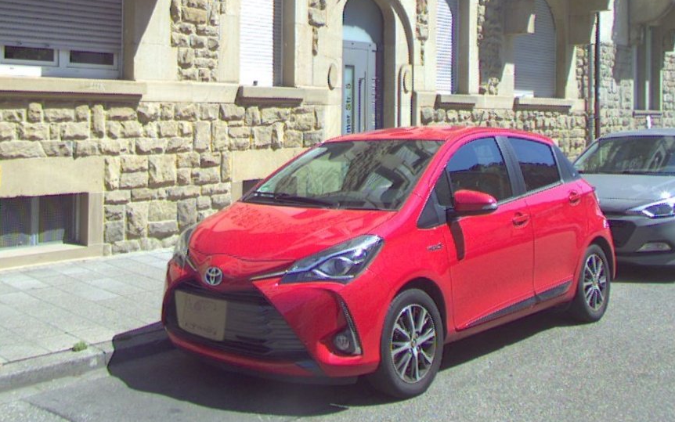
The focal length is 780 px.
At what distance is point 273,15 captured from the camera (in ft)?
32.1

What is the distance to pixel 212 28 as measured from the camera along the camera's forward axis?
8717 mm

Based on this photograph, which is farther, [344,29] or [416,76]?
[416,76]

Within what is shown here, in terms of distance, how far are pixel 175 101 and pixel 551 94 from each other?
9126mm

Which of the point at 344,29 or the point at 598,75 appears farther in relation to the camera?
the point at 598,75

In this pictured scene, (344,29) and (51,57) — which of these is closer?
(51,57)

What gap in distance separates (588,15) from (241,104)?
961 centimetres

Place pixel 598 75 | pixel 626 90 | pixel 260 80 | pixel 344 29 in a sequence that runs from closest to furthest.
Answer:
1. pixel 260 80
2. pixel 344 29
3. pixel 598 75
4. pixel 626 90

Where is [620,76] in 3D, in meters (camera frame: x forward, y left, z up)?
(18.31, -6.09, 2.91)

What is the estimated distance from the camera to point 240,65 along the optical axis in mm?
9137

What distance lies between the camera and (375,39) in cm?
1163

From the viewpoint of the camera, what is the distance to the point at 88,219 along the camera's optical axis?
763 centimetres

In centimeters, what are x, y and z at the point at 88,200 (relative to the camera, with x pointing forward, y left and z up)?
(760, 250, 7)

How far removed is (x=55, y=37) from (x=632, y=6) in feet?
49.1

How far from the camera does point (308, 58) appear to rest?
398 inches

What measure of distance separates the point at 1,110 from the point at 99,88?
3.56 ft

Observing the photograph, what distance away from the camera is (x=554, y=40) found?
16256mm

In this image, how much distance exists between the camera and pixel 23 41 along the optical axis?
7.21 metres

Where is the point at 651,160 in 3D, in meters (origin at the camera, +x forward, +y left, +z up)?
(10.49, -3.78, 0.65)

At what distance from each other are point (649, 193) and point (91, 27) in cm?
581

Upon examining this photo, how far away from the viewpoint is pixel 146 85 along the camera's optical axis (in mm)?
7895

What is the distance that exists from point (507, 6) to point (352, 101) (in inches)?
170

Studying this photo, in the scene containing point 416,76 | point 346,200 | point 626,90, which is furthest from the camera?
point 626,90
